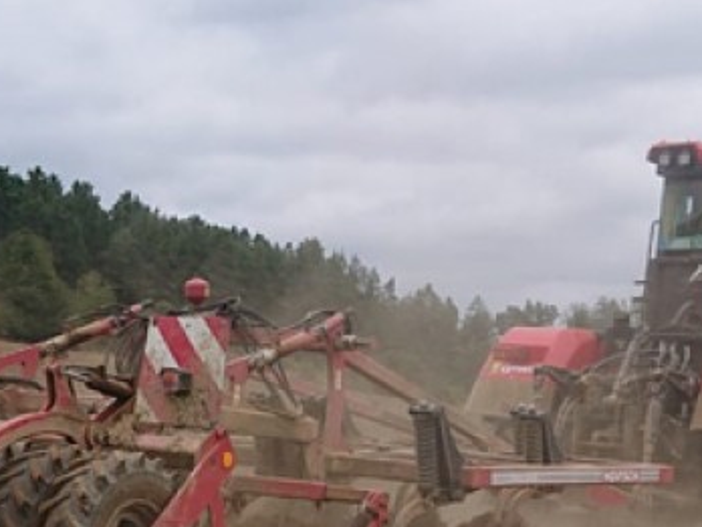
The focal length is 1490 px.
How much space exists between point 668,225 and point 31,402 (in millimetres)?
5624

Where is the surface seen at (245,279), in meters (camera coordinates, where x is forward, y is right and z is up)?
(21.48, -1.53, -0.23)

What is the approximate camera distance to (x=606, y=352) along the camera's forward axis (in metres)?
10.9

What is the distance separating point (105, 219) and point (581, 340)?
33822 mm

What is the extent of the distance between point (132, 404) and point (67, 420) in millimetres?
295

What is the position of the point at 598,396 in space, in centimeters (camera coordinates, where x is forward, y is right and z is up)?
(1006, 167, -90)

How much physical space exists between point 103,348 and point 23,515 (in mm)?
2805

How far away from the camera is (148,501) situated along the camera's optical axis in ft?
19.7

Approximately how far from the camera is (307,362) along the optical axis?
26.6 ft

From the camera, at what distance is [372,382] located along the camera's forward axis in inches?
322

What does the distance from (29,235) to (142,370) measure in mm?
27352

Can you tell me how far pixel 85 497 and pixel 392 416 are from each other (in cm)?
322

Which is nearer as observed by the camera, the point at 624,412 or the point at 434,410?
the point at 434,410

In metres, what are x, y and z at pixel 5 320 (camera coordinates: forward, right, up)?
(31.51, -7.34, -1.20)

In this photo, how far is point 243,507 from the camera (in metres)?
6.90

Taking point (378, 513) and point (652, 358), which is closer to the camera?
point (378, 513)

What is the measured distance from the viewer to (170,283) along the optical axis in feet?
86.9

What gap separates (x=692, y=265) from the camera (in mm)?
11112

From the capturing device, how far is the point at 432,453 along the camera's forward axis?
6.90 m

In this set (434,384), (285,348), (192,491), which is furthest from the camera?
(434,384)

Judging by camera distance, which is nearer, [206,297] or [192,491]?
[192,491]

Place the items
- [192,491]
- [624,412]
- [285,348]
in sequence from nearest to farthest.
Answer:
[192,491], [285,348], [624,412]

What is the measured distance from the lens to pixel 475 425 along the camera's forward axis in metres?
8.91
